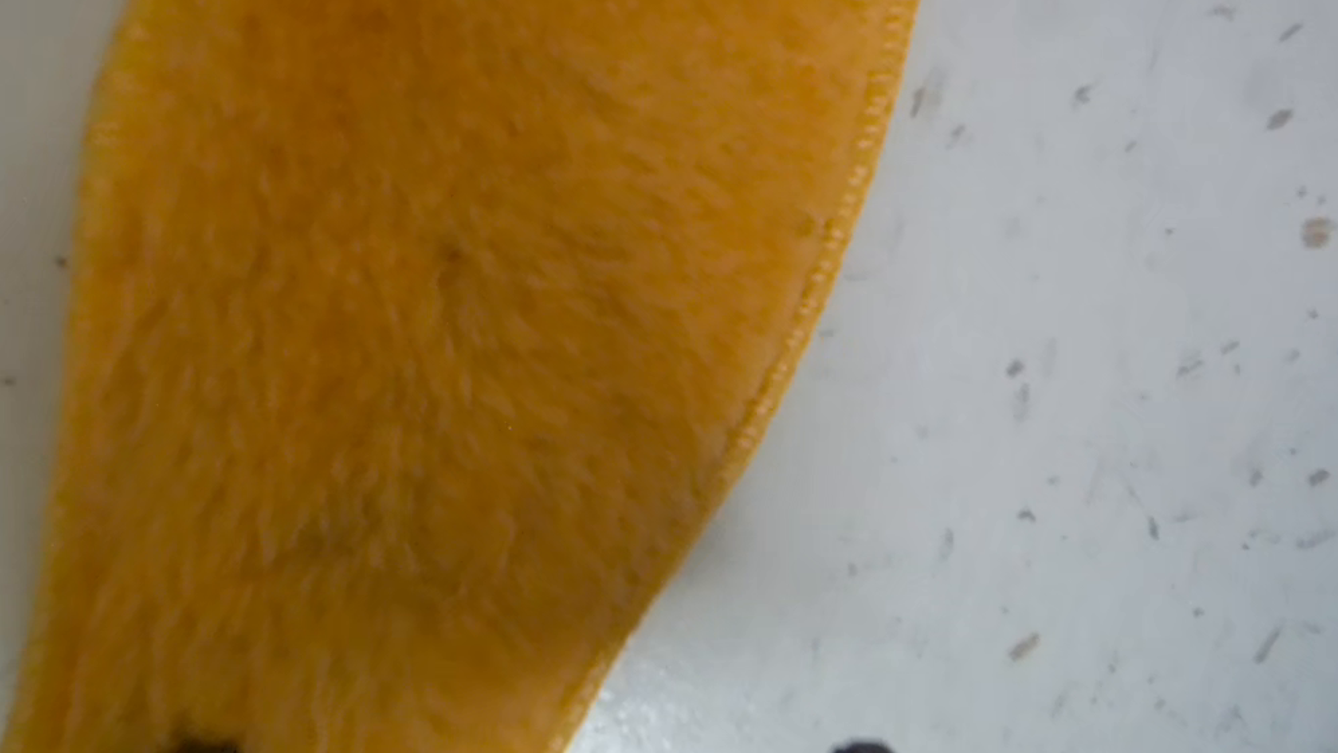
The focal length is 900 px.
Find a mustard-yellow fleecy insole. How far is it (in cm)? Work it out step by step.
Pixel: (502, 73)
Opposite edges: (82, 174), (802, 343)
Apparent size = √((802 − 82)² + (343 − 174)²) = 740 px
Real size ≈ 7.9 cm
Depth = focal length × real size / apparent size = 900 × 7.9 / 740 = 9.6 cm
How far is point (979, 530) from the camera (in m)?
0.126
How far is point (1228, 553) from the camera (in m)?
0.143
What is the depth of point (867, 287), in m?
0.114
